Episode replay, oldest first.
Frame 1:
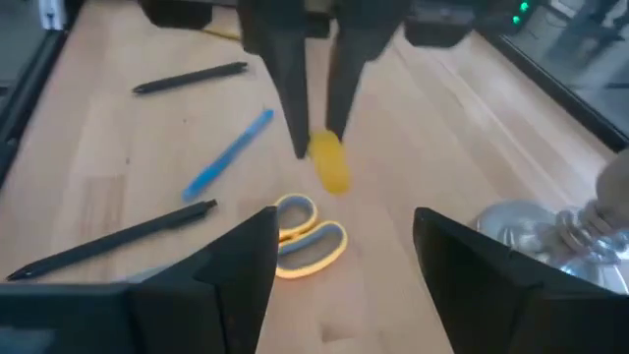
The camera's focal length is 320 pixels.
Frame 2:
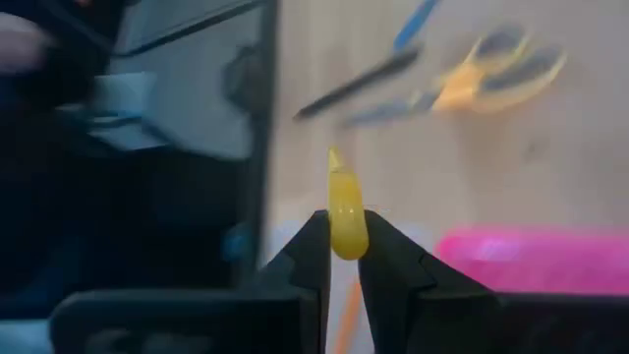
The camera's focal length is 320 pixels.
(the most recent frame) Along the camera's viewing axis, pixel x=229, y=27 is 187 cm out.
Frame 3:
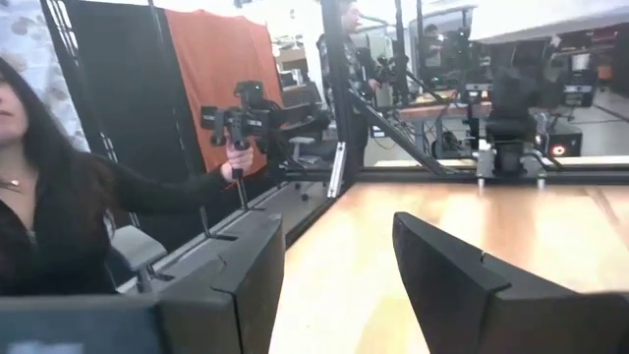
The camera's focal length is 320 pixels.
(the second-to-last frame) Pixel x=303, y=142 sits 34 cm from the camera.
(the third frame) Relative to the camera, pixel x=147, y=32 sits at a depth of 224 cm.
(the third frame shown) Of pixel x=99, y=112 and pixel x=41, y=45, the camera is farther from pixel x=99, y=112.
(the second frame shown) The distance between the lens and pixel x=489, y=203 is 25 cm.
